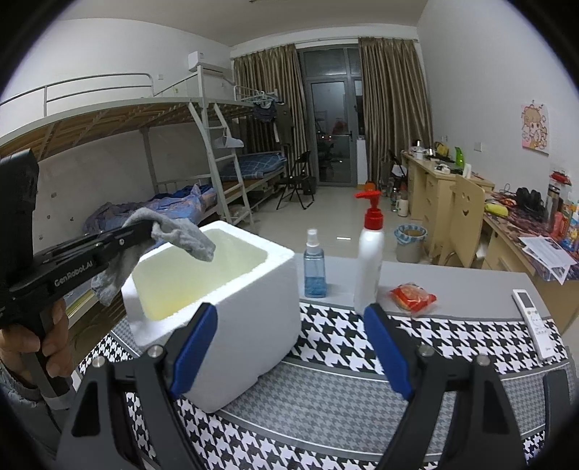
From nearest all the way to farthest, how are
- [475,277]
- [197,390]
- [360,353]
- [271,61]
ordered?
[197,390] → [360,353] → [475,277] → [271,61]

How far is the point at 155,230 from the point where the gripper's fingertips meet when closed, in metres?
0.138

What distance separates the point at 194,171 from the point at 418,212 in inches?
118.56

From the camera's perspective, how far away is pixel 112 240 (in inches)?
5.28

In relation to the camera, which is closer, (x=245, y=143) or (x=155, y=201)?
(x=155, y=201)

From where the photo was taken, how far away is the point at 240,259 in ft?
0.976

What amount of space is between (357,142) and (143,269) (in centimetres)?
377.5

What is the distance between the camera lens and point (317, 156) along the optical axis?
371.9 centimetres

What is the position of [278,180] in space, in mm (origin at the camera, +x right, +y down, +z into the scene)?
(-183, -1029, 3366)

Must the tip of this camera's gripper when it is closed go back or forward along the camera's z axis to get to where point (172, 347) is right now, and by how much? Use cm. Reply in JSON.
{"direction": "back", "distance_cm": 5.3}

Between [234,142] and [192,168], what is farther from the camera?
[192,168]

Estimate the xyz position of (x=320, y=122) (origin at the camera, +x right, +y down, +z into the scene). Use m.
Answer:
(0.527, -2.165, 3.420)

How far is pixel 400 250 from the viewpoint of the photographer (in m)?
1.648

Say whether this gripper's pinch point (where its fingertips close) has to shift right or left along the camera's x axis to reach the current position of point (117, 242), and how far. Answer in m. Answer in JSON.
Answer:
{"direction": "left", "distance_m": 0.140}

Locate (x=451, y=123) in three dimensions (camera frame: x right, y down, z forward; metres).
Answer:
(1.992, -1.516, 1.881)

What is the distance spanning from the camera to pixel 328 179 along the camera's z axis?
3.881 metres

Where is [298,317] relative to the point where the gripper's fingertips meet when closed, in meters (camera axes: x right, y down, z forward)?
(0.010, 0.056, 0.147)

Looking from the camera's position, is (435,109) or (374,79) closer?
(435,109)

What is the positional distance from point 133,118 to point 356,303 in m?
2.194

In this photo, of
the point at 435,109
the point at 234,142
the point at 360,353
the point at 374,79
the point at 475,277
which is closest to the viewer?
the point at 360,353

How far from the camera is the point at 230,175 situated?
10.053ft

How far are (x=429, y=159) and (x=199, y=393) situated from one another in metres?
2.842

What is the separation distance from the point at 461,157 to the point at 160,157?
349.4cm

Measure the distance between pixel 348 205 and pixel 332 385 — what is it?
2947mm

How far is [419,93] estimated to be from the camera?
2.422 metres

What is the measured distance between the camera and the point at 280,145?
11.434 feet

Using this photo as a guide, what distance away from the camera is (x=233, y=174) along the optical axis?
3062 mm
